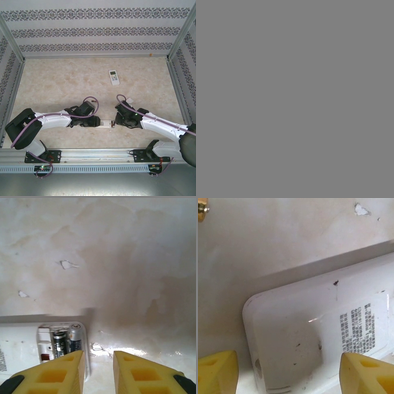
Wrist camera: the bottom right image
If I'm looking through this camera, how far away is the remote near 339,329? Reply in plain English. The remote near 339,329 appears at a camera distance of 10.1 centimeters.
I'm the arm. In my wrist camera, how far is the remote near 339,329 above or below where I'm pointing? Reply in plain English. Measured in the wrist cam image, the remote near 339,329's vertical distance from the end effector's aim line is 0.7 centimeters up.
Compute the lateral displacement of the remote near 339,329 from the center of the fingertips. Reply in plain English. The side offset from the fingertips to the remote near 339,329 works out to 2.2 centimeters right.
